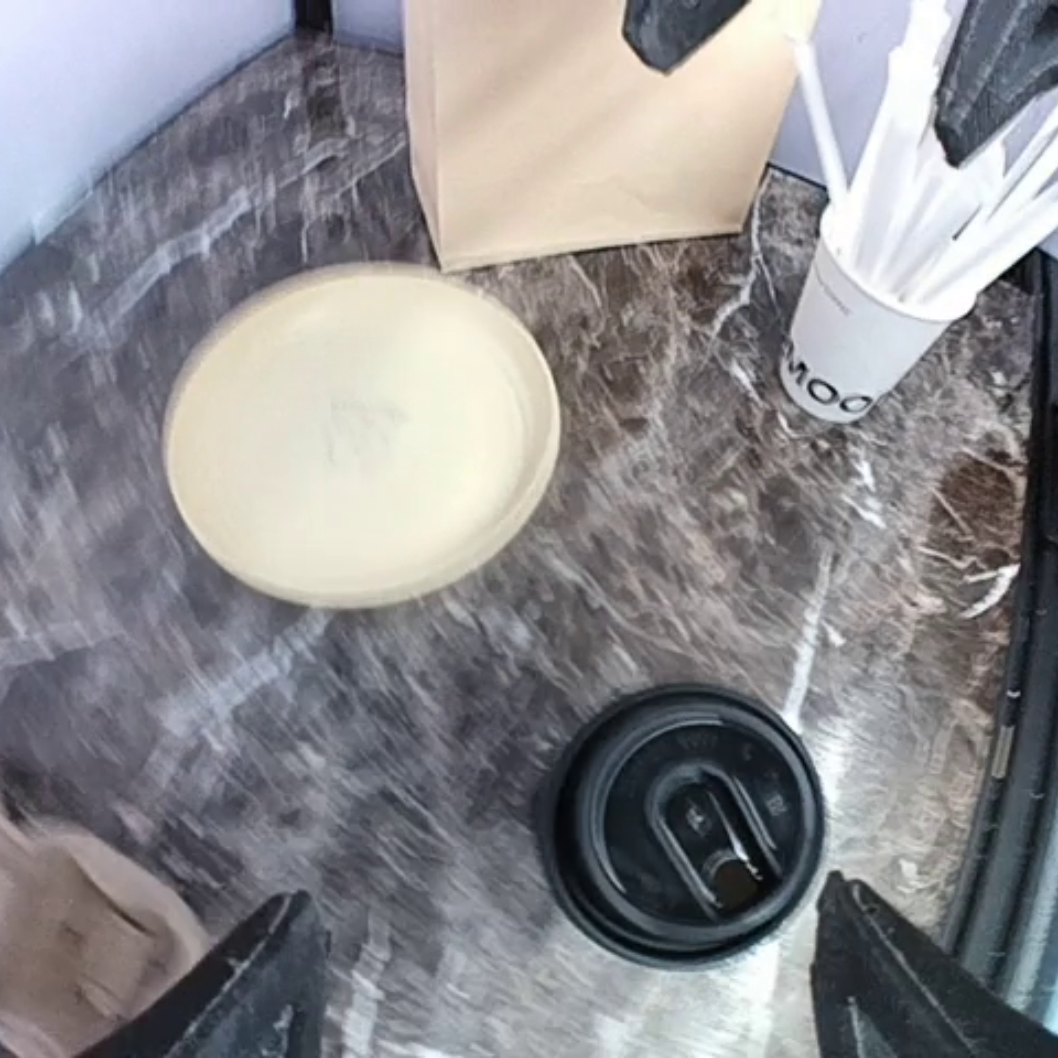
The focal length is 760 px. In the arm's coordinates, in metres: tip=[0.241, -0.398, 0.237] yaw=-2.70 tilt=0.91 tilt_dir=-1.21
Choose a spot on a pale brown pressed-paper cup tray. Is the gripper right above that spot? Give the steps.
Pale brown pressed-paper cup tray: pixel (65, 937)
Spot straight below the gripper: (511, 910)
Offset right in the image ≈ -0.200 m
Offset up in the image ≈ -0.035 m
Image right, in the arm's axes = (cos(yaw), sin(yaw)) = (cos(-2.70), sin(-2.70)) = (-0.904, -0.427)
Image up, in the arm's axes = (-sin(yaw), cos(yaw)) = (0.427, -0.904)
Move = offset right × image right + offset up × image up = -0.200 × (-0.904, -0.427) + (-0.035) × (0.427, -0.904) = (0.166, 0.117) m
New position = tip + move = (0.241, -0.398) + (0.166, 0.117) = (0.407, -0.281) m
Length of the move = √(0.166² + 0.117²) = 0.203 m
Lined up (within 0.02 m)? 0.203 ≥ 0.02, so no
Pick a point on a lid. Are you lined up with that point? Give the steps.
Lid: pixel (682, 825)
Spot straight below the gripper: (511, 910)
Offset right in the image ≈ 0.044 m
Offset up in the image ≈ 0.025 m
Image right, in the arm's axes = (cos(yaw), sin(yaw)) = (cos(-2.70), sin(-2.70)) = (-0.904, -0.427)
Image up, in the arm's axes = (-sin(yaw), cos(yaw)) = (0.427, -0.904)
Move = offset right × image right + offset up × image up = 0.044 × (-0.904, -0.427) + 0.025 × (0.427, -0.904) = (-0.029, -0.041) m
New position = tip + move = (0.241, -0.398) + (-0.029, -0.041) = (0.212, -0.439) m
Length of the move = √((-0.029)² + (-0.041)²) = 0.050 m
Lined up (within 0.02 m)? 0.050 ≥ 0.02, so no
